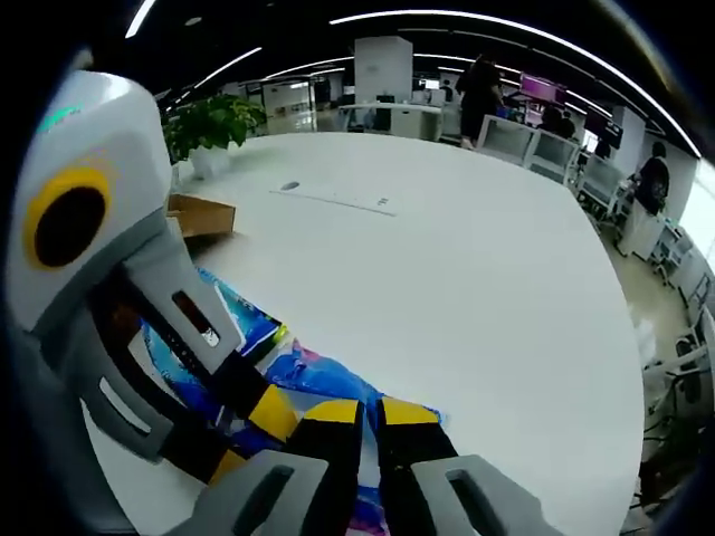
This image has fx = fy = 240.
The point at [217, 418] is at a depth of 12.5 centimeters.
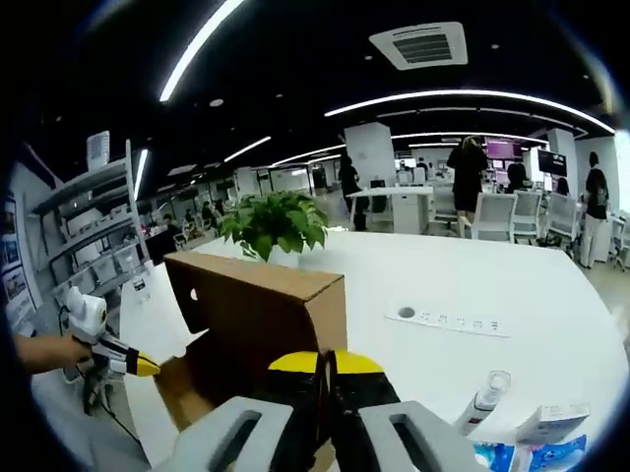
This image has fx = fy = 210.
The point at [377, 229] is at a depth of 406.2 centimeters.
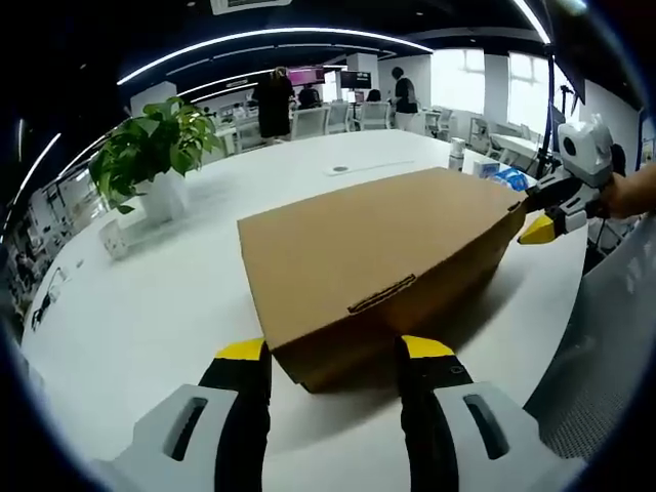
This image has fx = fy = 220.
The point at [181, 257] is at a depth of 31.0 centimeters.
